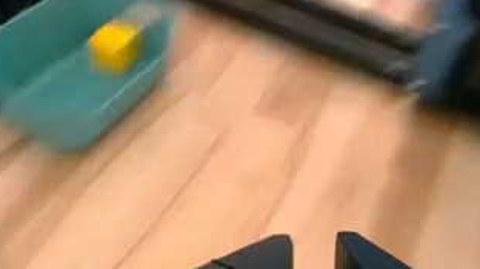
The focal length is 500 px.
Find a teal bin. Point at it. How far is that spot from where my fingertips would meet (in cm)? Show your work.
Where the fingertips would meet: pixel (311, 257), depth ~ 11.0 cm
Teal bin: pixel (56, 97), depth ~ 42.4 cm
Ahead = object depth - fingertip depth = 42.4 - 11.0 = 31.4 cm
Right of the fingertips ~ -18.8 cm
Down from the fingertips ~ -8.1 cm
Total distance = sqrt(ahead**2 + right**2 + down**2) = sqrt(31.4**2 + (-18.8)**2 + (-8.1)**2) = 37.5 cm
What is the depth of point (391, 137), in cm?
45.5
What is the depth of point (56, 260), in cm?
33.9
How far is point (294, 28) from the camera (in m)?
0.509
